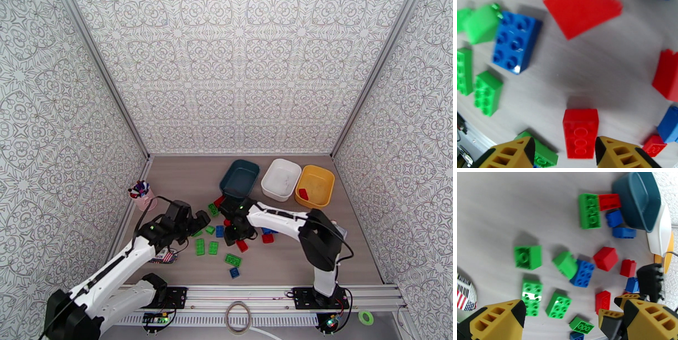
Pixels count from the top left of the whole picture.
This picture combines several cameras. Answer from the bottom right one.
Prompt: Going 3 cm along the direction the fingers point: short of the green bricks located at (558, 304) still?
1: No
2: Yes
Response: 2

Prompt: Do I correct left or right to get aligned with the green bricks located at (558, 304)?
1: right
2: left
Response: 2

